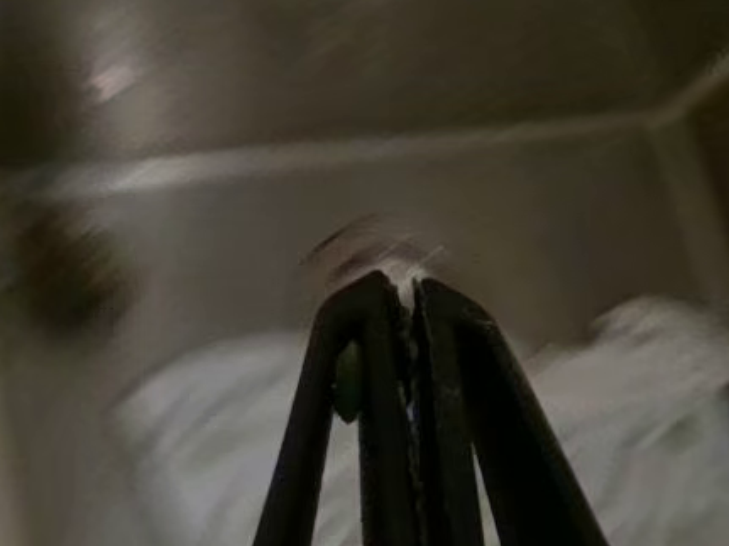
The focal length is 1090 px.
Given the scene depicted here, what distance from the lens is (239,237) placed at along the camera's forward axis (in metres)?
0.441

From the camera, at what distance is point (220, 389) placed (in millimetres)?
399

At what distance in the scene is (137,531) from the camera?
38.2cm

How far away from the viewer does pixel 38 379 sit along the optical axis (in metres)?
0.391

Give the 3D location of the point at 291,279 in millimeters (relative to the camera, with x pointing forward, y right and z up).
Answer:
(442, -30, -3)

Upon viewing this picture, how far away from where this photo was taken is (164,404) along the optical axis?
39.4cm

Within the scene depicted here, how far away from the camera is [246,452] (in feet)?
1.282

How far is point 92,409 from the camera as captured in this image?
394 millimetres

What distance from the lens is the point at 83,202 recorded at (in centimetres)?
42.3

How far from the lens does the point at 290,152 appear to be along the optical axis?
1.518 feet

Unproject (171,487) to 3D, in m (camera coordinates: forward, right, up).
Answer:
(0.382, -0.069, -0.077)

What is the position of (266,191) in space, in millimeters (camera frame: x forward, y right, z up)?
(454, -42, 33)
